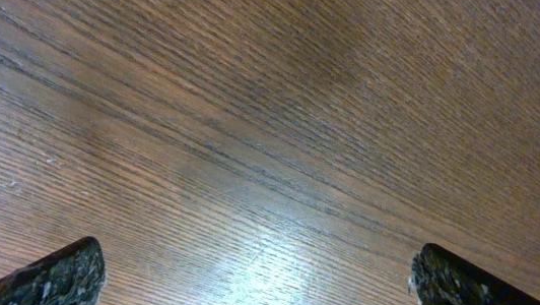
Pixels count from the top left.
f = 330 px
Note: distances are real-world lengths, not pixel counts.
- the point at (8, 188) → the point at (385, 96) length: 13.7 centimeters.
- measured depth of the point at (385, 96): 12.5 centimeters.
- depth to the point at (194, 164): 12.0 centimeters.
- the point at (290, 143) distance from lens: 12.5 centimeters.
